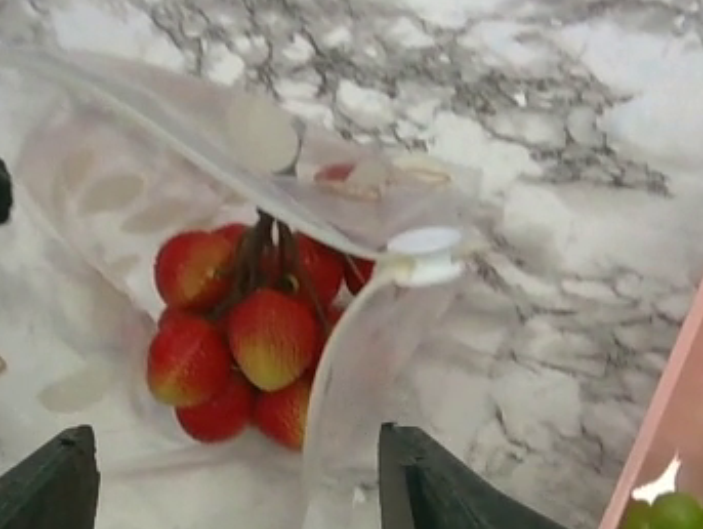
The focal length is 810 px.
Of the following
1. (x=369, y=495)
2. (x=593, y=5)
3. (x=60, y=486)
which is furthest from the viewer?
(x=593, y=5)

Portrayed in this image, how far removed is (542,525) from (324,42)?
16.53 inches

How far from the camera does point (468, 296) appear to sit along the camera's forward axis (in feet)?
1.358

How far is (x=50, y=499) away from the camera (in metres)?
0.109

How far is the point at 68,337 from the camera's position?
45.4cm

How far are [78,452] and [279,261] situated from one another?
0.684 feet

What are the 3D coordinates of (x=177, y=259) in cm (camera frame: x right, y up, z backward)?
(-7.2, 0.2, -33.0)

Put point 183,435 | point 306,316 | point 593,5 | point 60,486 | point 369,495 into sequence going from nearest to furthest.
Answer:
point 60,486 → point 306,316 → point 369,495 → point 183,435 → point 593,5

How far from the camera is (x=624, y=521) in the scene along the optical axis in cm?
33.6

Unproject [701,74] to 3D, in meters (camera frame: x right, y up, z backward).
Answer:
(0.174, 0.093, -0.427)

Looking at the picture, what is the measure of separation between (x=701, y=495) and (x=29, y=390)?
0.353 metres

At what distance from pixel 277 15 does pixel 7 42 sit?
0.192 metres

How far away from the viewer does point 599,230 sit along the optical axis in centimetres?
41.2

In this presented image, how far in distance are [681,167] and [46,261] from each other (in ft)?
1.157

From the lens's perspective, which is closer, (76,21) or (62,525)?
(62,525)

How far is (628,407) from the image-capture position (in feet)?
1.250

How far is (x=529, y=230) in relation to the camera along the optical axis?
16.49 inches

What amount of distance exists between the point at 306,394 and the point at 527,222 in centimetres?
15.8

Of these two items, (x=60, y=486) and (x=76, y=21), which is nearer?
(x=60, y=486)

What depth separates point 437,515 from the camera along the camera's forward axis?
0.327ft

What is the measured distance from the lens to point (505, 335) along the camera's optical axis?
0.403 metres

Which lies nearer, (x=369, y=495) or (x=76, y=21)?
(x=369, y=495)

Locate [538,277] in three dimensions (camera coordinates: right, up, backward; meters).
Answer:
(0.091, -0.007, -0.410)
